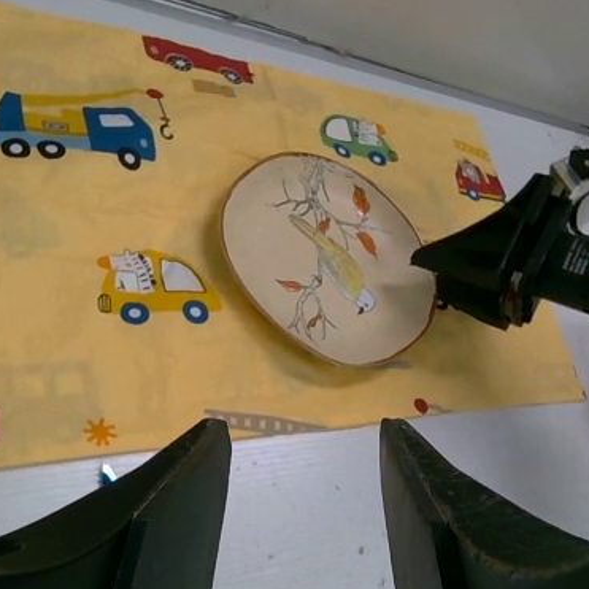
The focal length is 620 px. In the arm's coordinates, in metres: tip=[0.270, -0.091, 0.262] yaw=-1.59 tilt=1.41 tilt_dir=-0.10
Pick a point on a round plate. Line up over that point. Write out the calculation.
Round plate: at (318, 245)
Spot straight below the gripper: (99, 584)
Error right in the picture ≈ 0.129 m
Error up in the picture ≈ 0.281 m
Picture right, in the arm's axes = (cos(yaw), sin(yaw)) = (cos(-1.59), sin(-1.59)) = (-0.019, -1.000)
Picture up, in the arm's axes = (-sin(yaw), cos(yaw)) = (1.000, -0.019)
Move = error right × picture right + error up × picture up = 0.129 × (-0.019, -1.000) + 0.281 × (1.000, -0.019) = (0.279, -0.134) m
Goal = tip + move = (0.270, -0.091) + (0.279, -0.134) = (0.549, -0.225) m
Length of the move = √(0.279² + (-0.134)²) = 0.310 m
Lined up already (within 0.02 m)? 0.310 ≥ 0.02, so no
